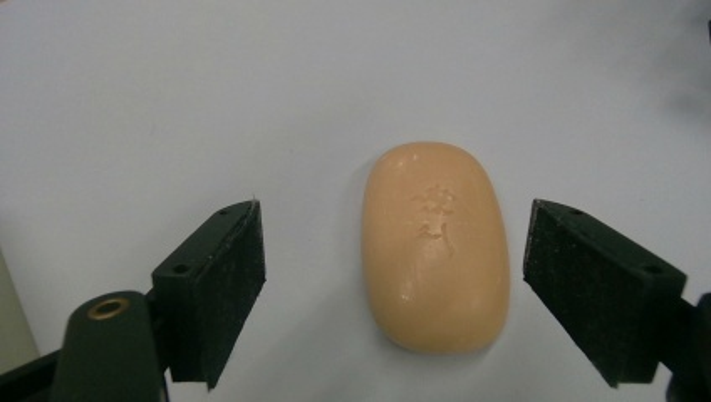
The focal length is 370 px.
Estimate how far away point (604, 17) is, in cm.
24.2
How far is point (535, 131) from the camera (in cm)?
19.6
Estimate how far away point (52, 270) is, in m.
0.163
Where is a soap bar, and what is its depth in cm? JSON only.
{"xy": [433, 238], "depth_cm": 13.9}
